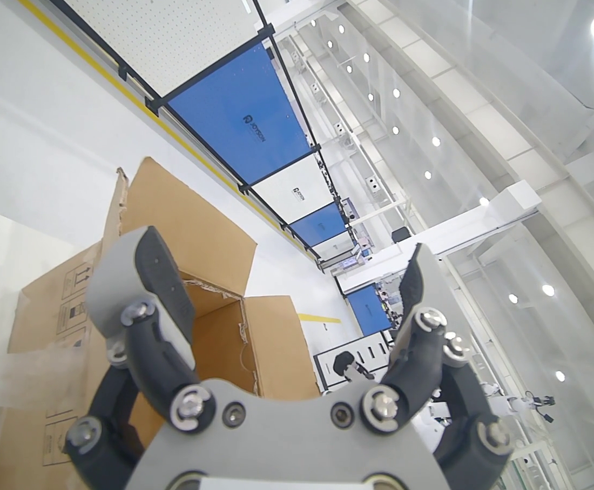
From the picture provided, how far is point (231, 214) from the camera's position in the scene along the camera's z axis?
2.731m

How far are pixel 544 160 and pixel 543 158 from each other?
0.052m

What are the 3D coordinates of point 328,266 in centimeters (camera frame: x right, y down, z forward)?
(79.6, 54.7, 664.1)

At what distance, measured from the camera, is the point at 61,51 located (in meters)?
1.300

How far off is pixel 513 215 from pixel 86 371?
24.161 ft

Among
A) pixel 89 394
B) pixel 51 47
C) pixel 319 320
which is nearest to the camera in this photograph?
pixel 89 394

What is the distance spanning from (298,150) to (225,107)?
1.060m

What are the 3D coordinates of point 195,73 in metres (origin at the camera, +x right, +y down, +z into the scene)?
(-0.815, -1.378, 1.945)

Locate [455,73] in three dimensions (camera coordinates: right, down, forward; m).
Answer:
(3.756, -4.066, 5.808)

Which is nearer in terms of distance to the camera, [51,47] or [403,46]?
[51,47]

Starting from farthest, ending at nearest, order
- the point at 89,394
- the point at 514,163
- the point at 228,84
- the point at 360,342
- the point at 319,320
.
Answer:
the point at 514,163 > the point at 319,320 > the point at 360,342 > the point at 228,84 > the point at 89,394

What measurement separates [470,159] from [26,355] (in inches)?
315.28

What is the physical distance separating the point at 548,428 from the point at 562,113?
7488mm

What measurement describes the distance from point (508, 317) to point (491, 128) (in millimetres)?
4934

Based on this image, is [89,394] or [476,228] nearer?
[89,394]

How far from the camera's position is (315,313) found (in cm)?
433.5

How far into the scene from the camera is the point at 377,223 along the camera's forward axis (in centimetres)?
718.6

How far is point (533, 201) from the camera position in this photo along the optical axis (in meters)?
5.352

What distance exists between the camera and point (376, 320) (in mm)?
6881

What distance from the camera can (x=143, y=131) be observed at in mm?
1797

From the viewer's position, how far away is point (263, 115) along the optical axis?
2503mm

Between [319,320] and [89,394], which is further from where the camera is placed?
[319,320]

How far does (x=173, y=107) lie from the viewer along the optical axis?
2.123 metres
